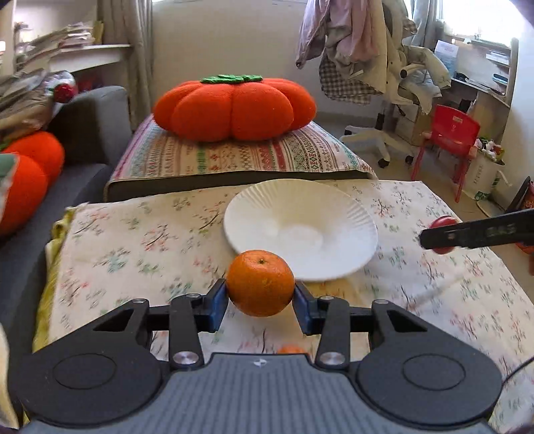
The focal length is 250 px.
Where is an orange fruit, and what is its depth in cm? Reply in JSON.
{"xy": [260, 280], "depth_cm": 12.5}
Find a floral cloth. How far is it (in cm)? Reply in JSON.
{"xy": [162, 247], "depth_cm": 33.1}
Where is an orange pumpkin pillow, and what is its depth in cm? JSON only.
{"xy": [242, 107], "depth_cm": 41.0}
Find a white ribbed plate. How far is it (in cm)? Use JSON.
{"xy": [310, 223], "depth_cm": 37.8}
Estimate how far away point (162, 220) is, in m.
0.37
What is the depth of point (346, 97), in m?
1.17
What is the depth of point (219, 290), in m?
0.12
